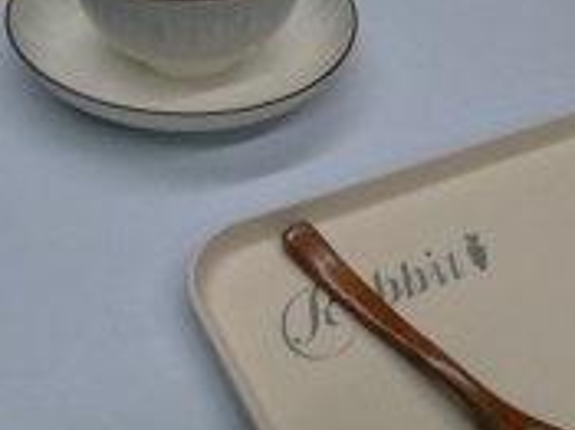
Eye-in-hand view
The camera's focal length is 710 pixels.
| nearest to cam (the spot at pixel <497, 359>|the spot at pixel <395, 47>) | The spot at pixel <497, 359>. |
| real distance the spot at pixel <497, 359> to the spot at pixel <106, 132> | 8 inches. |
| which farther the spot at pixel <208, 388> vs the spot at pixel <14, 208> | The spot at pixel <14, 208>. |
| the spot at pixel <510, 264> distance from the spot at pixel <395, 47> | 6 inches. |
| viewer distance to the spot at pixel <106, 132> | 13 inches. |
